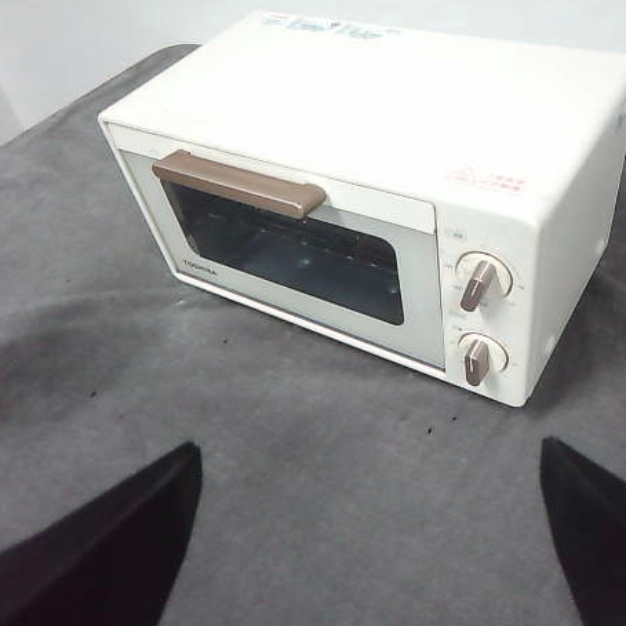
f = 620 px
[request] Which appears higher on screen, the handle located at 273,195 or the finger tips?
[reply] The handle located at 273,195.
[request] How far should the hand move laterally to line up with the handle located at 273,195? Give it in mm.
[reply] 64 mm left.
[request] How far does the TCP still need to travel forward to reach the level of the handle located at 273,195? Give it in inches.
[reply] 12.2 in.
